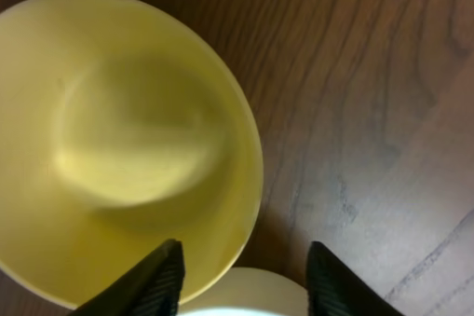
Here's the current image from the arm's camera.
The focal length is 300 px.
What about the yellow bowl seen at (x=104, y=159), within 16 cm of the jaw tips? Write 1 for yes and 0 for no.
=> 1
